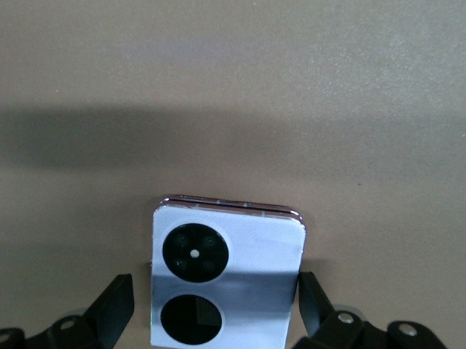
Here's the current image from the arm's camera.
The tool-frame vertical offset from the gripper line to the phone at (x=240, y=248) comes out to 1.1 inches up.
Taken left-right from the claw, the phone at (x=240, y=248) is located 0.5 inches right.
